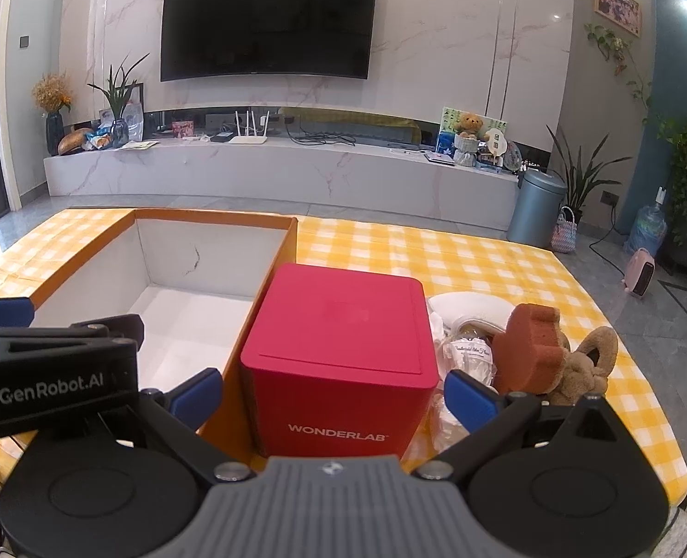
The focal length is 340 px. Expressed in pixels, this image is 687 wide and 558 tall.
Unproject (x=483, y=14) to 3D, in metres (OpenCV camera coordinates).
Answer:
(0.748, -1.405, 1.313)

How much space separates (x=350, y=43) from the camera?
4.630ft

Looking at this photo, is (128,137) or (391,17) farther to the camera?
(128,137)

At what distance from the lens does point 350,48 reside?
142.6cm

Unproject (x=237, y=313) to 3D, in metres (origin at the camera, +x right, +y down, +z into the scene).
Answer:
(-0.122, 0.039, 0.380)

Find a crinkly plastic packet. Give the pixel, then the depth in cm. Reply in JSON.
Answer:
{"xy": [466, 356], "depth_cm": 25.4}

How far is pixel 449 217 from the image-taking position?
5.648 ft

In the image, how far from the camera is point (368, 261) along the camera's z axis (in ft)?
1.673

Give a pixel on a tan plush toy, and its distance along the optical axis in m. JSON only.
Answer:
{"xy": [584, 366], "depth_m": 0.221}

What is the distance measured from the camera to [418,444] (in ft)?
0.867

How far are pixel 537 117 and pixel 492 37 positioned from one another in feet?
1.720

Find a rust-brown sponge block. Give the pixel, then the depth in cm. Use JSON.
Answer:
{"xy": [531, 342], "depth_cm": 22.0}

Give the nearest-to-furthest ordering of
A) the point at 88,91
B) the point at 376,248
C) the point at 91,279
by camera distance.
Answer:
1. the point at 91,279
2. the point at 376,248
3. the point at 88,91

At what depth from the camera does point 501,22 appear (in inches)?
51.90

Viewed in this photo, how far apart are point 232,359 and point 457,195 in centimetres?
167.3

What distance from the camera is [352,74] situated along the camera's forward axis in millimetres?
1503

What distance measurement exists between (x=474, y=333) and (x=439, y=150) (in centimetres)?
166.6

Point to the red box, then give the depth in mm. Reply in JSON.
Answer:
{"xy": [340, 347], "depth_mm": 198}

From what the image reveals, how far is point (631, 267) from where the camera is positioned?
1351 millimetres

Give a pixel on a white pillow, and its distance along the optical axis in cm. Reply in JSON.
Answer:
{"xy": [469, 303], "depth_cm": 39.2}

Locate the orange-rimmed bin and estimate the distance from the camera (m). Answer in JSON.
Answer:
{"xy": [289, 236], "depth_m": 0.322}

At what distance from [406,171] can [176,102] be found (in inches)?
54.93

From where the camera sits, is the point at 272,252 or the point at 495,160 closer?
the point at 272,252
